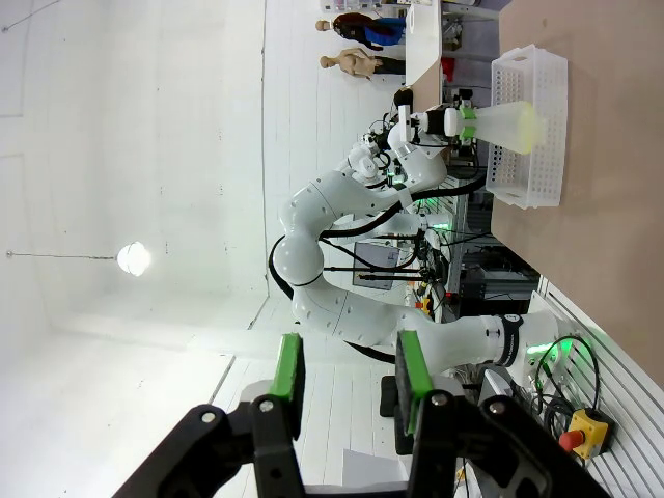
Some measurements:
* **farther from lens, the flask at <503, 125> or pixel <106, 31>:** pixel <106, 31>
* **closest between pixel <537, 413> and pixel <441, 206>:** pixel <537, 413>
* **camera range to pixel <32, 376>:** 8.4 feet
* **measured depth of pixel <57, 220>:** 11.4 feet
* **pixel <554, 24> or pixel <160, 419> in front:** pixel <554, 24>
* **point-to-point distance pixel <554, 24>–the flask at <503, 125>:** 0.8 feet
